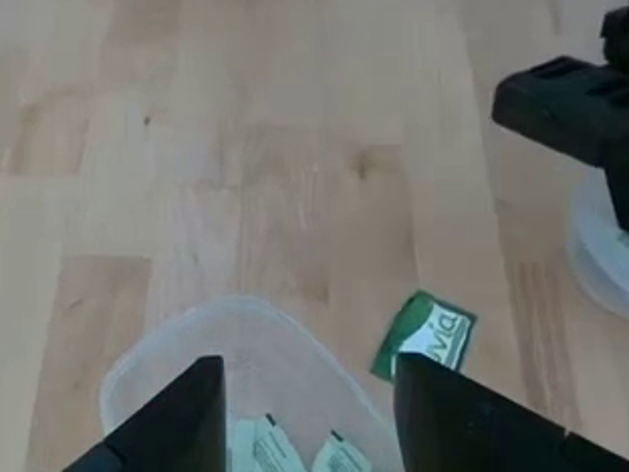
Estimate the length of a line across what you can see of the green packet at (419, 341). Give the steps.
Actual size ~ 3.7 cm
Endpoints: (390, 327), (460, 362)
Apparent size = sqrt((460 - 390)**2 + (362 - 327)**2) = 78 px
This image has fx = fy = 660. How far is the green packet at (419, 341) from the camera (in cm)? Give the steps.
Distance = focal length * actual size / apparent size = 660 * 3.7 / 78 = 31.3 cm
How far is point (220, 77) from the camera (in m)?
0.41
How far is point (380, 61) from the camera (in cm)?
41.5
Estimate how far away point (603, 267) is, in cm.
31.3
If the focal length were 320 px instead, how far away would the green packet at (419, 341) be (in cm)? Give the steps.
Distance = focal length * actual size / apparent size = 320 * 3.7 / 78 = 15.2 cm
